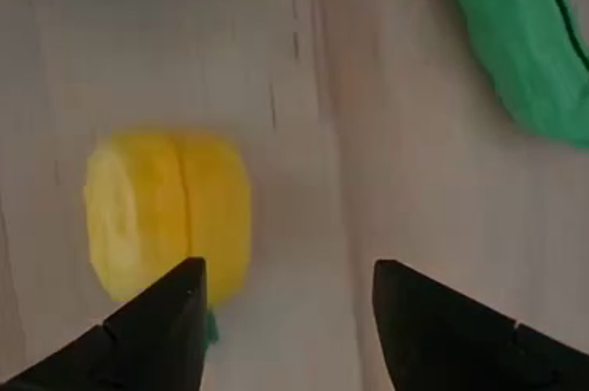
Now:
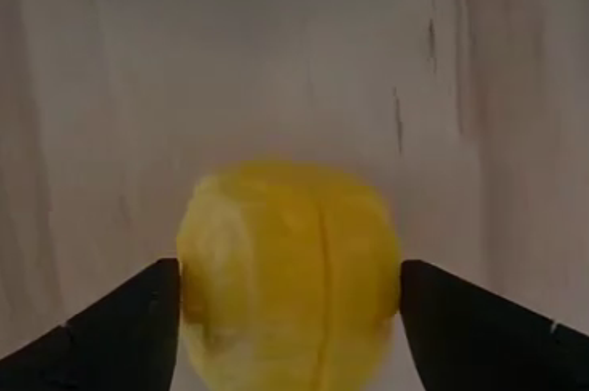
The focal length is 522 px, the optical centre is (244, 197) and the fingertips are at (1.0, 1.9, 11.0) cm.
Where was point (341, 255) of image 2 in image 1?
[199, 192]
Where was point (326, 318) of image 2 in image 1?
[189, 239]
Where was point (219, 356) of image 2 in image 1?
[117, 277]
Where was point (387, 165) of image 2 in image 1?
[267, 143]
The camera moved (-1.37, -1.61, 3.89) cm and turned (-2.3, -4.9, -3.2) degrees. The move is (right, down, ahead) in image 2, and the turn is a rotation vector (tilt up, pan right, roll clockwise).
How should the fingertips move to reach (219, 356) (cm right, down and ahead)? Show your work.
In image 1: (117, 277)
Lens distortion: small
With the camera's turn undone = (117, 277) rotated by (2.3, 4.9, 3.2) degrees = (160, 249)
Disparity in y = 249 - 356 = -107 px
Pixels from centre = 249 - 197 = 52 px
Depth = (focal length * move down - pixels from centre * move ahead) / disparity = (522 * (-1.61) - 52 * 3.89) / (-107) = (-840.42 - 202.28) / (-107) = -1042.7 / (-107) = 9.7 cm
Right of the camera = (x - centre x) * depth / focal length = (219 - 244) * 9.7 / 522 = -0.5 cm
Down from the camera = (y - centre y) * depth / focal length = (356 - 197) * 9.7 / 522 = 3.0 cm
From the fingertips = (right, down, depth) - fingertips = (-0.5, 3.0, 9.7) - (1.0, 1.9, 11.0) = (-1.5, 1.1, -1.3) cm
Would the fingertips close on that exact spot? yes
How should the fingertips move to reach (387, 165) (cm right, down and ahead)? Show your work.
In image 1: (267, 143)
Lens distortion: small
With the camera's turn undone = (267, 143) rotated by (2.3, 4.9, 3.2) degrees = (316, 124)
Disparity in x = 316 - 387 = -71 px
Pixels from centre = 316 - 244 = 72 px
Depth = (focal length * move right - pixels from centre * move ahead) / disparity = (522 * (-1.37) - 72 * 3.89) / (-71) = (-715.14 - 280.08) / (-71) = -995.22 / (-71) = 14.0 cm
Right of the camera = (x - centre x) * depth / focal length = (387 - 244) * 14.0 / 522 = 3.8 cm
Down from the camera = (y - centre y) * depth / focal length = (165 - 197) * 14.0 / 522 = -0.9 cm
From the fingertips = (right, down, depth) - fingertips = (3.8, -0.9, 14.0) - (1.0, 1.9, 11.0) = (2.8, -2.8, 3.0) cm
Would the fingertips close on that exact spot? no
